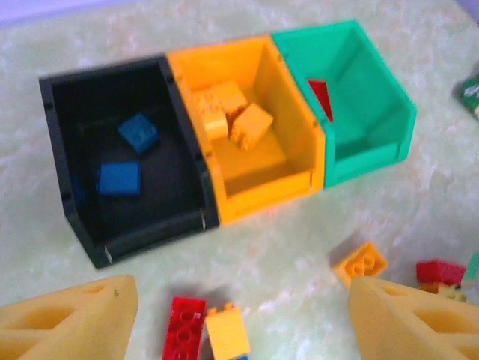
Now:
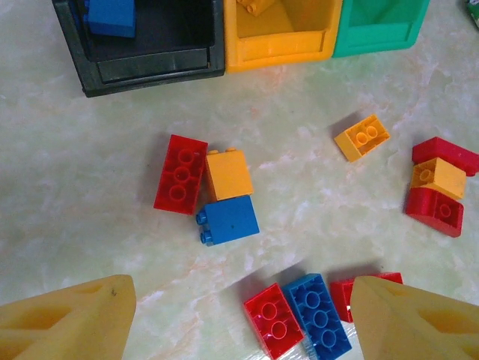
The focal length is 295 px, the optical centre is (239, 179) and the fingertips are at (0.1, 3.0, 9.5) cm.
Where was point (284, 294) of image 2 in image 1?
out of view
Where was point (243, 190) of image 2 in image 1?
[240, 351]
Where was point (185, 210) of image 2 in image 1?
out of view
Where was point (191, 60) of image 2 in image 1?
[189, 223]
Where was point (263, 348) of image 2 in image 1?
out of view
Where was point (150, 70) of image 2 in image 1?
[152, 238]
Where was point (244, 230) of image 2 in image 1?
out of view
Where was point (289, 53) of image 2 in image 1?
[279, 196]
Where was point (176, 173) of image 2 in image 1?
[178, 335]
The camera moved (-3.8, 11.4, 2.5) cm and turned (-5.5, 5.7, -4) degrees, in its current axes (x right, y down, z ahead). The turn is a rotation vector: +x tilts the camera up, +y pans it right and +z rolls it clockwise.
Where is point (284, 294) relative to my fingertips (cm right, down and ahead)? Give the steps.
Match in image 1: out of view, so can't triangulate
Estimated depth ≈ 25.0 cm
Right of the camera = (x - centre x) · depth / focal length = (284 - 239) · 25.0 / 295 = 3.8 cm
Down from the camera = (y - centre y) · depth / focal length = (294 - 179) · 25.0 / 295 = 9.7 cm
Offset = (right, down, depth) - fingertips = (3.8, 9.7, 25.0) - (0.1, 3.0, 9.5) = (3.7, 6.7, 15.5) cm
Between the fingers? no
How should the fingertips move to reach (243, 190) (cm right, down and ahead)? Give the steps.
Match in image 1: (240, 351)
Lens distortion: small
Without the rotation = (240, 351) rotated by (5.5, -5.7, 4) degrees = (201, 315)
Disparity in y = 315 - 190 = 125 px
Pixels from centre = 315 - 179 = 136 px
Depth = (focal length · move down - pixels from centre · move ahead) / disparity = (295 · 11.4 - 136 · 2.5) / 125 = (3363 - 340) / 125 = 3023 / 125 = 24.2 cm
Right of the camera = (x - centre x) · depth / focal length = (243 - 239) · 24.2 / 295 = 0.3 cm
Down from the camera = (y - centre y) · depth / focal length = (190 - 179) · 24.2 / 295 = 0.9 cm
Offset = (right, down, depth) - fingertips = (0.3, 0.9, 24.2) - (0.1, 3.0, 9.5) = (0.2, -2.1, 14.7) cm
Between the fingers? no
